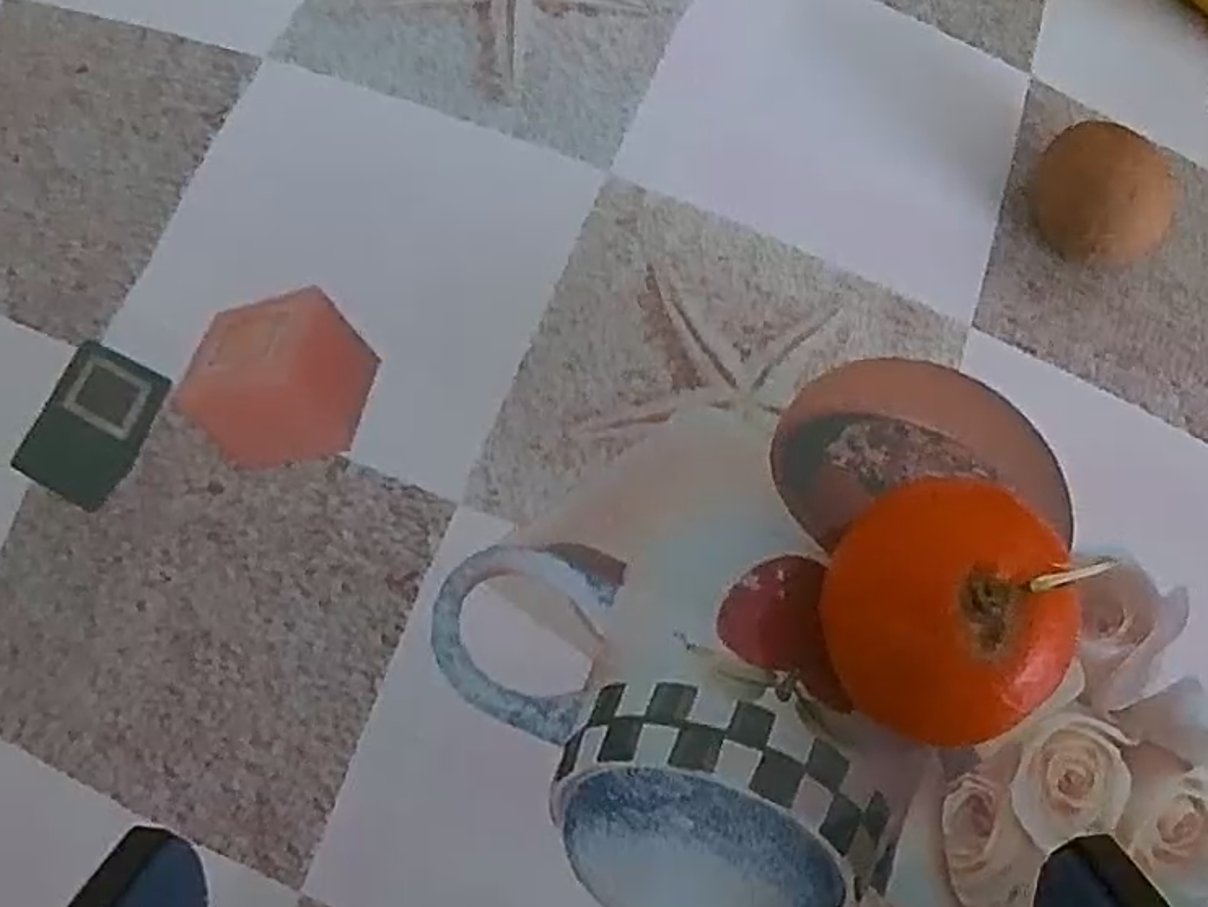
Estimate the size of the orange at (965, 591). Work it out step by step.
Physical span ≈ 3.6 cm
Opposite edges: (856, 713), (1037, 513)
Span in pixels = sqrt((1037 - 856)^2 + (713 - 513)^2) = 270 px
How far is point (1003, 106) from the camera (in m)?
0.171
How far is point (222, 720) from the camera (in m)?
0.137
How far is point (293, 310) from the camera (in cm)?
15.1
